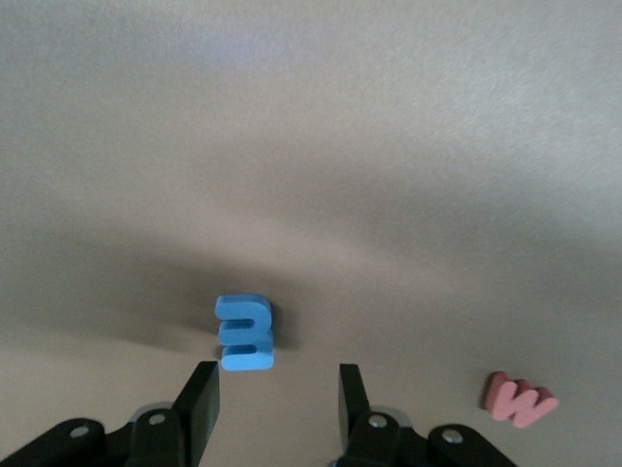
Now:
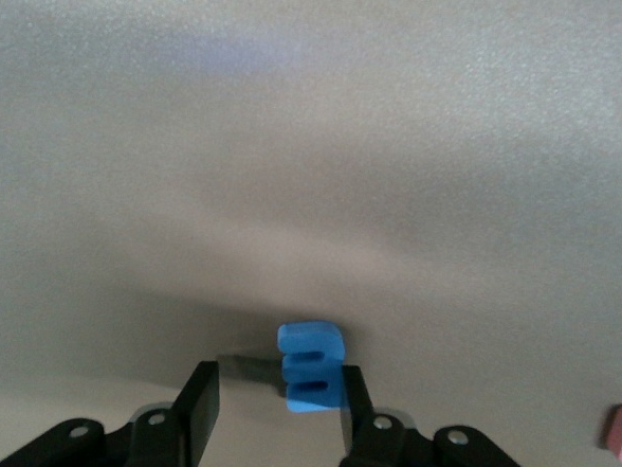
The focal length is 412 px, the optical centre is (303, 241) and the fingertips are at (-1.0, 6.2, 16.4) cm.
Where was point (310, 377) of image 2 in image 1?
[242, 341]
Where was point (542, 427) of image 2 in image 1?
[434, 389]
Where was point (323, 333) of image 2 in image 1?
[254, 303]
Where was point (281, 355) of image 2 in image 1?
[218, 320]
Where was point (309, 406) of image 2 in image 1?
[239, 365]
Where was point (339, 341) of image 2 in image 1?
[267, 311]
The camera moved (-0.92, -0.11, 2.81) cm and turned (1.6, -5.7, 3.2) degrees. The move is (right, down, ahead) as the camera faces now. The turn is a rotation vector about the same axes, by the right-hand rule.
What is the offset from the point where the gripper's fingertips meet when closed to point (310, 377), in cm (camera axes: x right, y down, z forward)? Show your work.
In image 1: (242, 341)
Lens distortion: small
Without the rotation = (242, 341) rotated by (-1.6, 5.7, -3.2) degrees = (289, 354)
Shift in y = 354 - 377 = -23 px
Pixels from centre = 354 - 241 = 113 px
Depth = (focal length * move down - pixels from centre * move ahead) / shift = (412 * (-0.11) - 113 * 2.81) / (-23) = (-45.32 - 317.53) / (-23) = -362.85 / (-23) = 15.8 cm
Right of the camera = (x - centre x) * depth / focal length = (310 - 303) * 15.8 / 412 = 0.3 cm
Down from the camera = (y - centre y) * depth / focal length = (377 - 241) * 15.8 / 412 = 5.2 cm
Offset = (right, down, depth) - fingertips = (0.3, 5.2, 15.8) - (-1.0, 6.2, 16.4) = (1.3, -1.0, -0.6) cm
Between the fingers? maybe
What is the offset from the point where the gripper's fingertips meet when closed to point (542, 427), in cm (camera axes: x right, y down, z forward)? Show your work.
In image 1: (434, 389)
Lens distortion: small
Without the rotation = (434, 389) rotated by (-1.6, 5.7, -3.2) degrees = (491, 399)
Shift in x = 491 - 542 = -51 px
Pixels from centre = 491 - 303 = 188 px
Depth = (focal length * move right - pixels from centre * move ahead) / shift = (412 * (-0.92) - 188 * 2.81) / (-51) = (-379.04 - 528.28) / (-51) = -907.32 / (-51) = 17.8 cm
Right of the camera = (x - centre x) * depth / focal length = (542 - 303) * 17.8 / 412 = 10.3 cm
Down from the camera = (y - centre y) * depth / focal length = (427 - 241) * 17.8 / 412 = 8.0 cm
Offset = (right, down, depth) - fingertips = (10.3, 8.0, 17.8) - (-1.0, 6.2, 16.4) = (11.3, 1.8, 1.4) cm
Between the fingers? no
